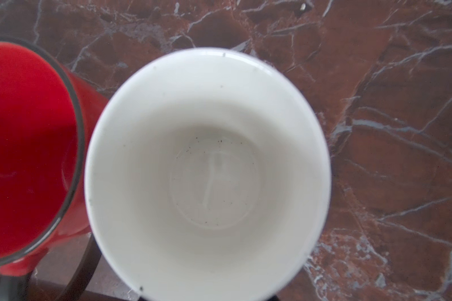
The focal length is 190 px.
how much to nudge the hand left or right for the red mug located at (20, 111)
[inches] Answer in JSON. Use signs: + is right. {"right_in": -4.2}
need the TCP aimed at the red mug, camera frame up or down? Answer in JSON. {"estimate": "up"}
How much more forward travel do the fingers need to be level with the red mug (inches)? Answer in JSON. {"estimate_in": 2.1}
